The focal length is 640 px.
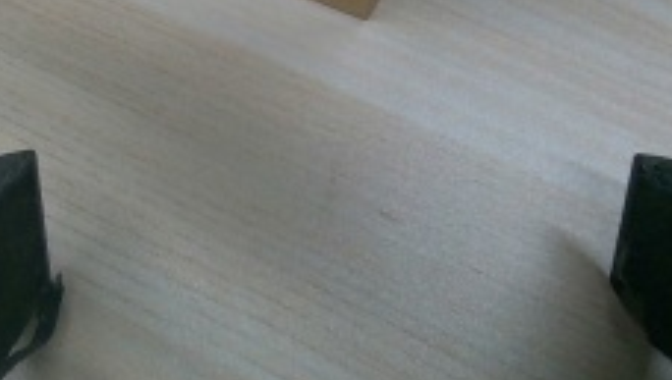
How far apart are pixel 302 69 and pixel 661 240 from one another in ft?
0.208

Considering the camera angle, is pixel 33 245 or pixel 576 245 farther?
pixel 576 245

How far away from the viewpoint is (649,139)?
0.382 ft

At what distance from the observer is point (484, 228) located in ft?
0.351

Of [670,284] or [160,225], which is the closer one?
[670,284]

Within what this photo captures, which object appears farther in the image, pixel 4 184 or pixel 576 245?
pixel 576 245

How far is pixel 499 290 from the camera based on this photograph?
0.338ft

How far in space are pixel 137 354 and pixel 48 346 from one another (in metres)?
0.013

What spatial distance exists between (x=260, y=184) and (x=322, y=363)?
1.19 inches

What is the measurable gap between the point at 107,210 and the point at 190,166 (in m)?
0.015

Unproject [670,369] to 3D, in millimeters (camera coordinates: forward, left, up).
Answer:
(101, -48, -26)

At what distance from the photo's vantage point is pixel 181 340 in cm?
9.5

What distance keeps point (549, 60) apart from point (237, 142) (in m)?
0.060

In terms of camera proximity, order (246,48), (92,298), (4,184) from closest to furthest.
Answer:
(4,184), (92,298), (246,48)

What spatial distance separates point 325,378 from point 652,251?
0.047m

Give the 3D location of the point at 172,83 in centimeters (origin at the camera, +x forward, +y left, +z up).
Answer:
(11.3, 3.0, 1.9)

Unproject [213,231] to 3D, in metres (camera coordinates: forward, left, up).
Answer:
(0.103, 0.020, -0.007)

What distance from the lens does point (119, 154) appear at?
10.6 cm

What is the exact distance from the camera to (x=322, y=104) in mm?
114

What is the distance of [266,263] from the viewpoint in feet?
0.332

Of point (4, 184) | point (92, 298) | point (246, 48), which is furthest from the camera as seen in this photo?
point (246, 48)

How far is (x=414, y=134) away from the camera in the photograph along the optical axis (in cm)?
11.3

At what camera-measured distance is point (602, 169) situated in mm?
113
